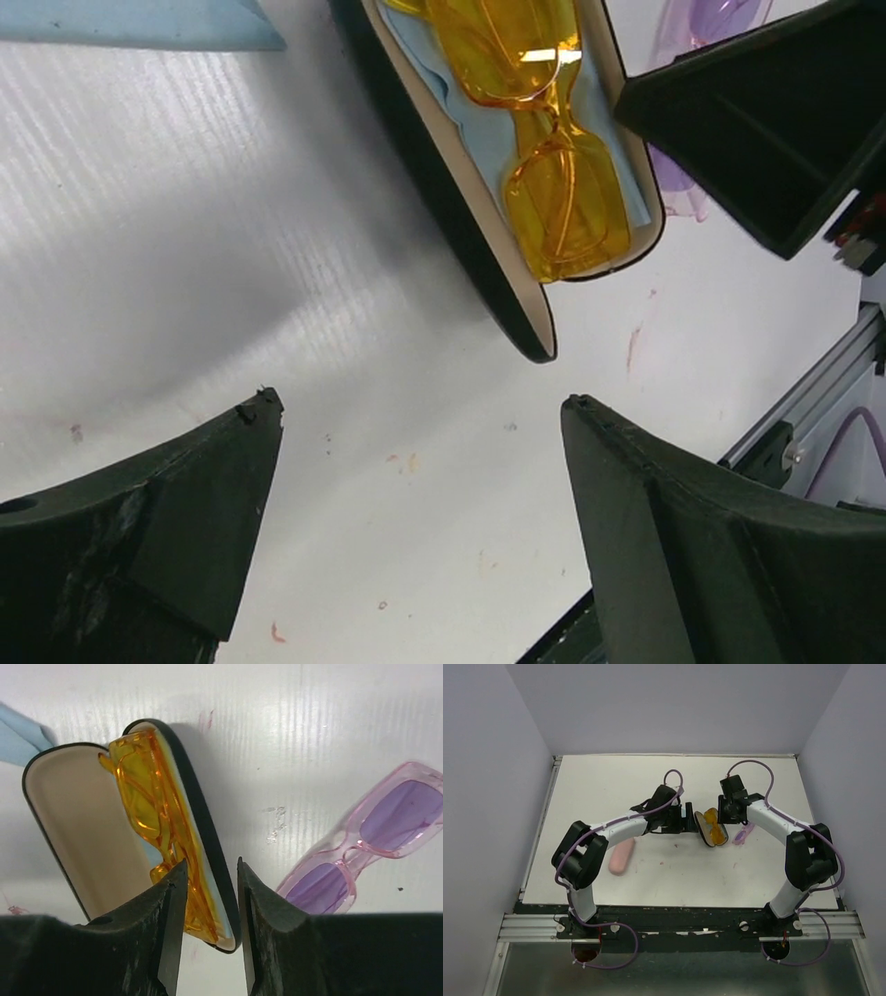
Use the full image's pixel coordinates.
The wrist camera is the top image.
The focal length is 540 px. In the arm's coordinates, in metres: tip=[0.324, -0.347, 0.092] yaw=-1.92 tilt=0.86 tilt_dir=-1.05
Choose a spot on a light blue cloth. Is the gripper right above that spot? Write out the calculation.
Light blue cloth: at (490, 140)
Going straight down, the gripper lands at: (315, 350)
Gap right in the image ≈ 0.066 m
Gap up in the image ≈ 0.077 m
Image right, in the arm's axes = (cos(yaw), sin(yaw)) = (cos(-1.92), sin(-1.92)) = (-0.342, -0.940)
Image up, in the arm's axes = (-sin(yaw), cos(yaw)) = (0.940, -0.342)
Move = gap right · image right + gap up · image up = 0.066 · (-0.342, -0.940) + 0.077 · (0.940, -0.342) = (0.050, -0.088) m
Target = tip + move = (0.324, -0.347) + (0.050, -0.088) = (0.374, -0.435) m
Length of the move = √(0.050² + (-0.088)²) = 0.101 m
Lined up (within 0.02 m)? 0.101 ≥ 0.02, so no
